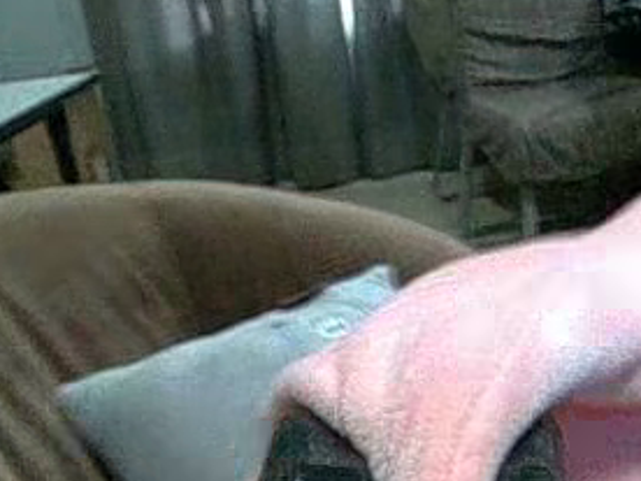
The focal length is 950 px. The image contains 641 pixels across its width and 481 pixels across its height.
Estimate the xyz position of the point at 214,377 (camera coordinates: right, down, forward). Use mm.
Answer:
(-76, 98, 672)

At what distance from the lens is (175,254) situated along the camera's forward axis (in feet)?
2.701

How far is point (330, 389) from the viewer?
8.6 centimetres

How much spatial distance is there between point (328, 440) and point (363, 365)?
0.010m

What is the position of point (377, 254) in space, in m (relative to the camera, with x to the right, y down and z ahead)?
(0.049, 0.014, 0.839)

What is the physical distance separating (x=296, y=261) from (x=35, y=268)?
0.218 meters

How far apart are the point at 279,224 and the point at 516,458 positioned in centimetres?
77.5

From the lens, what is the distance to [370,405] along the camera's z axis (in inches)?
3.23

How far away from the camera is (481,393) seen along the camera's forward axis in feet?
0.264

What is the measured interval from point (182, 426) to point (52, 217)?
24.1cm

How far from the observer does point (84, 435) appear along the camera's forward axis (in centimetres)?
69.2

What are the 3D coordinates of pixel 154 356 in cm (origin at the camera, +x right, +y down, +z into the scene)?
(-12.5, 8.8, 71.2)

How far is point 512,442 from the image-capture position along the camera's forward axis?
77 millimetres

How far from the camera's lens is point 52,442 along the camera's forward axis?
0.678 meters

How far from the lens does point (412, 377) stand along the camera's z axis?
0.084 metres

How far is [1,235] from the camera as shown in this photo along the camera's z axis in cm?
75.3

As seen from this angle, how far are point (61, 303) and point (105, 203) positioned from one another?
0.120m
